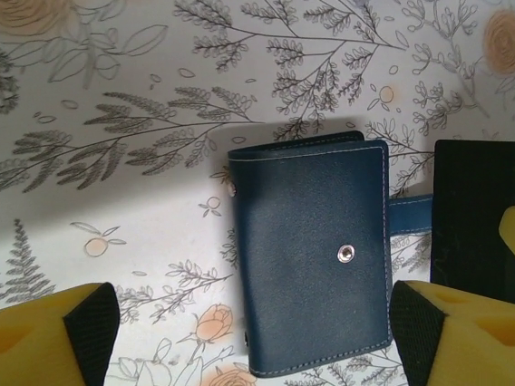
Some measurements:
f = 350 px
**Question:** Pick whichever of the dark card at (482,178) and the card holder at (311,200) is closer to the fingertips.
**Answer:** The card holder.

